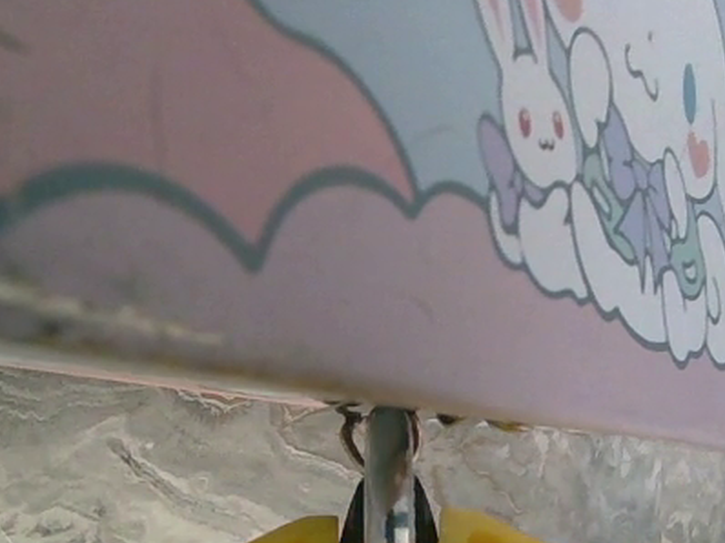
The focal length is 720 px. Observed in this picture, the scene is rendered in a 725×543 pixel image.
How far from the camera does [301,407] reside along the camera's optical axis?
0.565 feet

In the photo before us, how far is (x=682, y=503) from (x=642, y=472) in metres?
0.08

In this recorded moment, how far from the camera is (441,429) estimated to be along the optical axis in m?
0.22

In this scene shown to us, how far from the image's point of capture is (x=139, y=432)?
140 mm

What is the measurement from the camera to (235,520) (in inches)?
6.32

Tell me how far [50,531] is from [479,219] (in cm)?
10.7

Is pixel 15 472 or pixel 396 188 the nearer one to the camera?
pixel 396 188

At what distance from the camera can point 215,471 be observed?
0.509 feet

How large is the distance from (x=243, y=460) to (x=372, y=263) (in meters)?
0.12

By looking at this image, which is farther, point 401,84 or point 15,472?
point 15,472

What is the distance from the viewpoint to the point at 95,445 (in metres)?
0.13

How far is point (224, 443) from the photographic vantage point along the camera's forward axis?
0.16 metres

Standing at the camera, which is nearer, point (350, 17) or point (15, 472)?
point (350, 17)

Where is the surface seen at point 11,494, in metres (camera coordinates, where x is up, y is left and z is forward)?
(-0.039, 0.061, 0.123)

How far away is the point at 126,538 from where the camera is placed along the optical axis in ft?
0.46

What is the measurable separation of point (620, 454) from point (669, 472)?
80 mm

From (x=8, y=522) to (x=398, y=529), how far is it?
0.09m

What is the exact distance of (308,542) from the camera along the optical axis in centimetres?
8.2

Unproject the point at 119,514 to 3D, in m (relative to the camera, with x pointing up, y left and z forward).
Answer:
(-0.048, 0.048, 0.138)

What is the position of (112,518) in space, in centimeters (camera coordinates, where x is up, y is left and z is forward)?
(-4.8, 4.9, 13.8)

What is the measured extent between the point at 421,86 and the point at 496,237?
16mm
